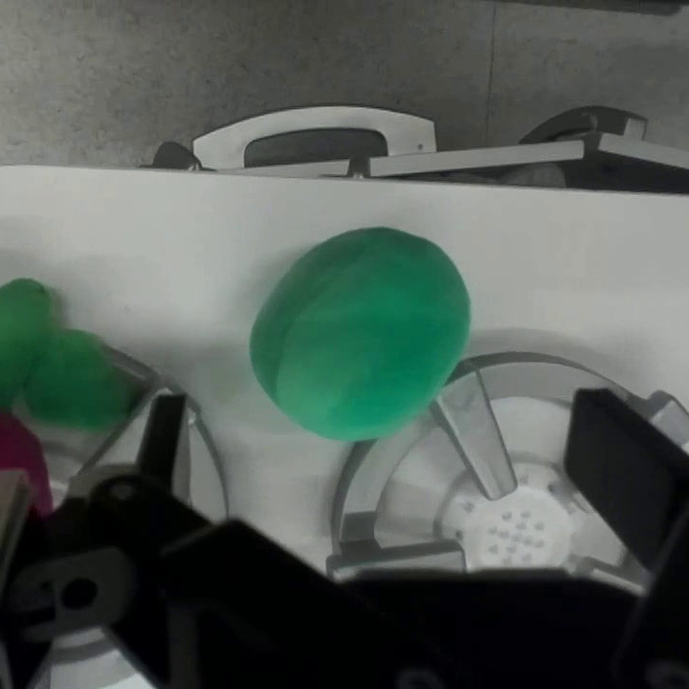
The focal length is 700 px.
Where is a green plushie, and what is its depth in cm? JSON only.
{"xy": [360, 328], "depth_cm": 20.4}
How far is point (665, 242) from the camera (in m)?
0.26
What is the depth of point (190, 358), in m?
0.26
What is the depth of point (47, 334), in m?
0.23
